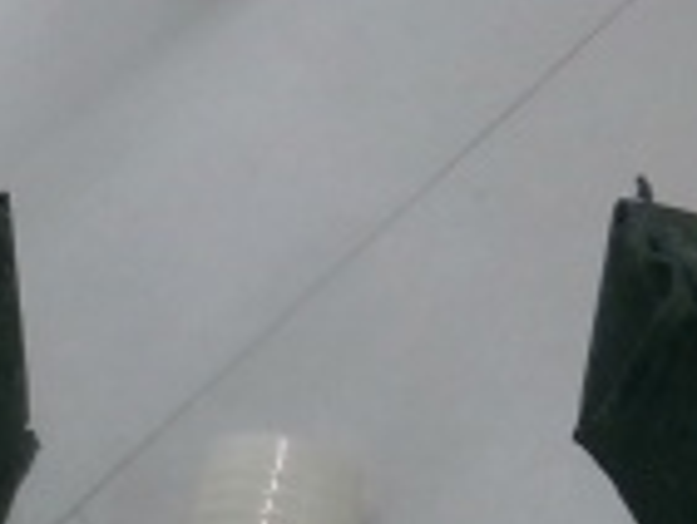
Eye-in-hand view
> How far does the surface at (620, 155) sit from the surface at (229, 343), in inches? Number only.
3.3
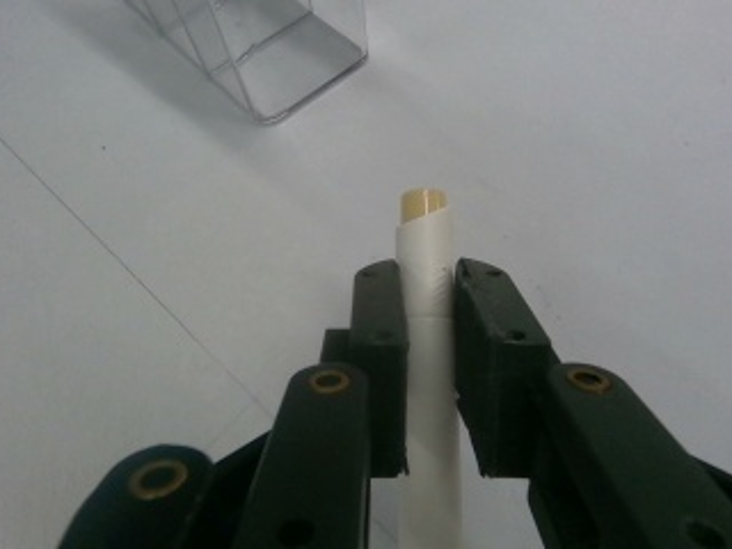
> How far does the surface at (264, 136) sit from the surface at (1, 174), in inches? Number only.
4.2
